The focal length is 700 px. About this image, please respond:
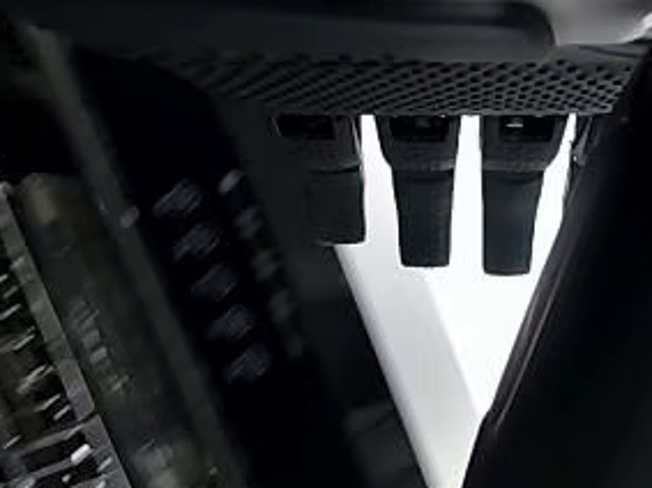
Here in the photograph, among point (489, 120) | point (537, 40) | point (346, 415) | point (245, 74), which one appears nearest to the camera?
point (537, 40)

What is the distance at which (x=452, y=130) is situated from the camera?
0.141m

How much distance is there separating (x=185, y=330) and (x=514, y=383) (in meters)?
0.353

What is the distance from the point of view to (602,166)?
0.228 ft

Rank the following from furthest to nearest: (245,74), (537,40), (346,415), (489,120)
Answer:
(346,415) > (489,120) > (245,74) > (537,40)

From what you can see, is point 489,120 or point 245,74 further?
point 489,120

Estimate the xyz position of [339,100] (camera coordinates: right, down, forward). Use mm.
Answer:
(2, -19, 95)

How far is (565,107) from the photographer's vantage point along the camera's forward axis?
9.6 cm

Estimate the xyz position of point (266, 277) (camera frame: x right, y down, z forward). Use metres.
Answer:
(-0.031, 0.019, 0.409)

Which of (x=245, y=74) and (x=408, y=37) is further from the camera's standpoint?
(x=245, y=74)

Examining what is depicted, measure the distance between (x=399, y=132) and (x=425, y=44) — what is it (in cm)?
8.5

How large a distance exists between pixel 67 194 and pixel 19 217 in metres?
0.035

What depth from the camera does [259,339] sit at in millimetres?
414

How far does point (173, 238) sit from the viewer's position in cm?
42.5

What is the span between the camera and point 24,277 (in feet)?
1.533

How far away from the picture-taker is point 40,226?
46.2cm

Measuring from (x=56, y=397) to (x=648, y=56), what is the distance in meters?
0.457

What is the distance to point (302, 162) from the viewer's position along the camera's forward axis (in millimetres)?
154

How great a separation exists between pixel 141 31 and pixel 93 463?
441 mm

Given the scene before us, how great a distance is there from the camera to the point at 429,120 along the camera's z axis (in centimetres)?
13.5

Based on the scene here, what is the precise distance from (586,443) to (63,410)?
0.437m

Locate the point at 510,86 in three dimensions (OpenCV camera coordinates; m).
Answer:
(0.024, -0.021, 0.089)
